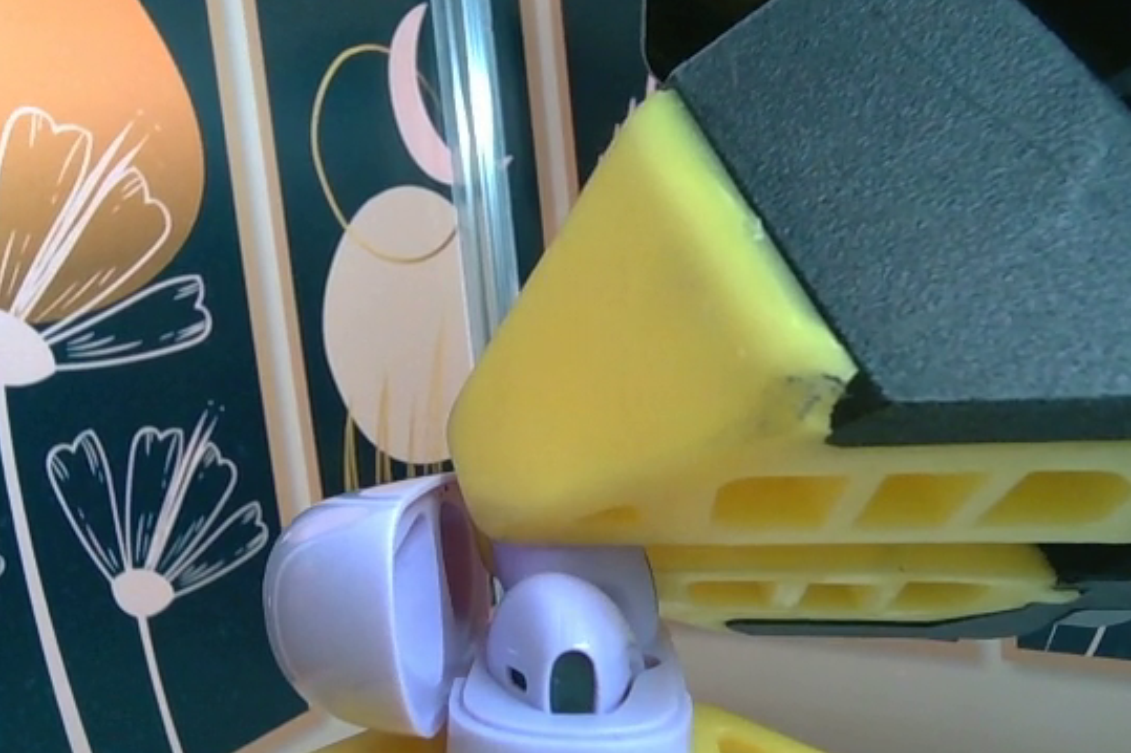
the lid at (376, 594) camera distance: 6.8 cm
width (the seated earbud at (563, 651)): 1.3 cm
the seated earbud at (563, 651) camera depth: 6.7 cm
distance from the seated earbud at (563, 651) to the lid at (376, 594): 1.6 cm
